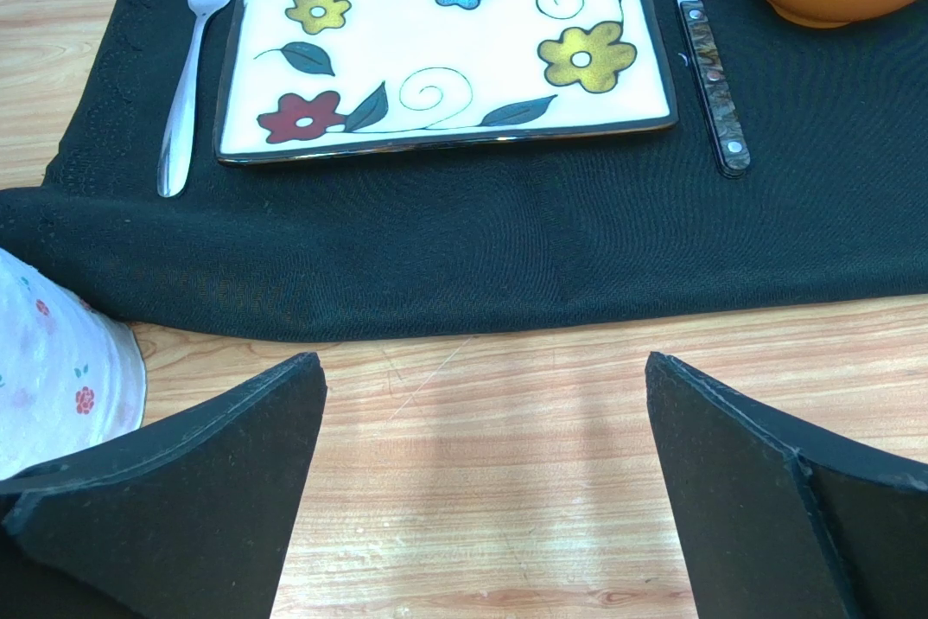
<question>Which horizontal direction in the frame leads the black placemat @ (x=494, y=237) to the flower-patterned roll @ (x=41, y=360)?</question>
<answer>Left.</answer>
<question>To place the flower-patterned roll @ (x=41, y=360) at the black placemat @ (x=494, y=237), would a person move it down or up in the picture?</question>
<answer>Up.</answer>
